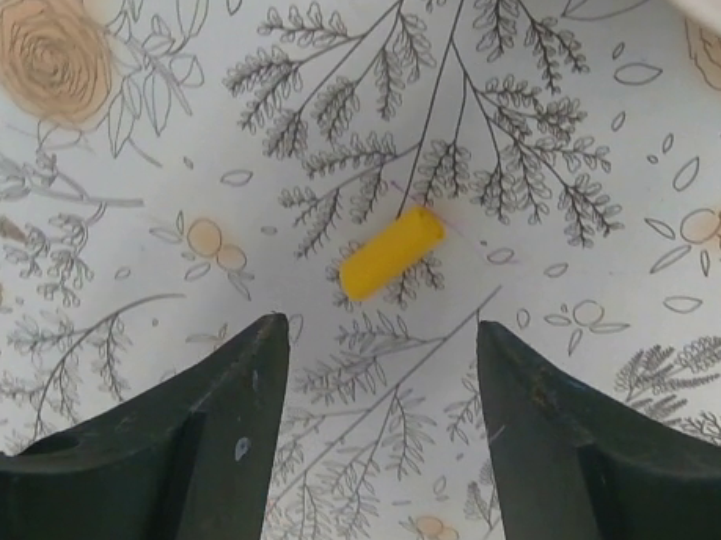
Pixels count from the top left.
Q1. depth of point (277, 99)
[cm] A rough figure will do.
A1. ~16 cm

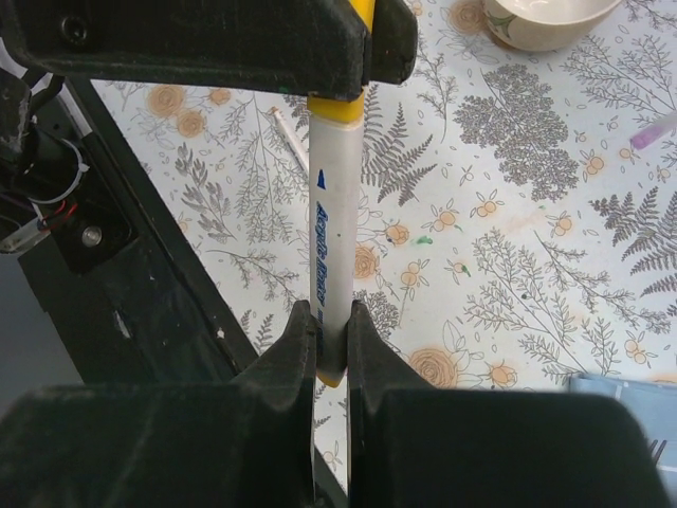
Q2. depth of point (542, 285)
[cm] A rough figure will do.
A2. ~33 cm

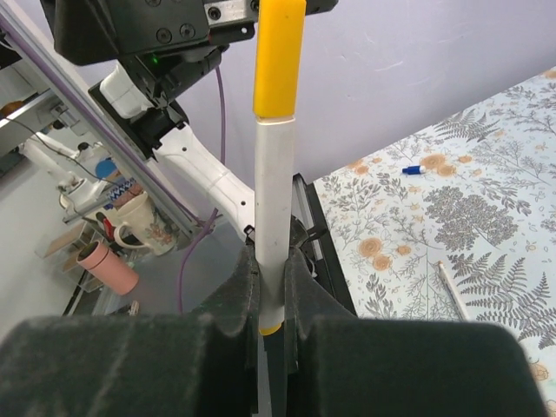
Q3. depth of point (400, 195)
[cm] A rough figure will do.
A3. ~62 cm

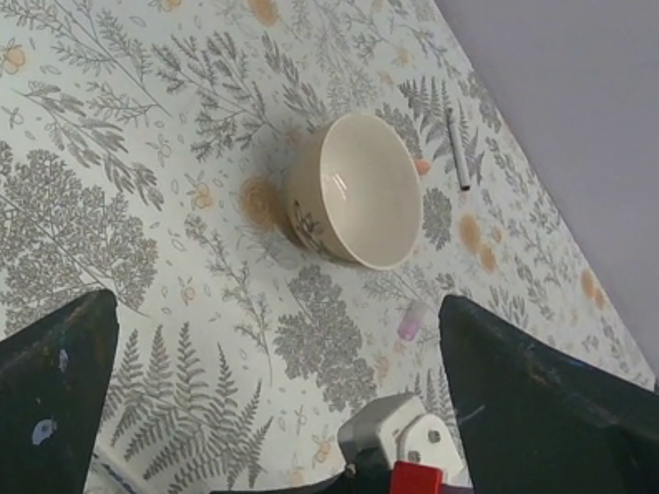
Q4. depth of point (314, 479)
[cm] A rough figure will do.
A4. ~48 cm

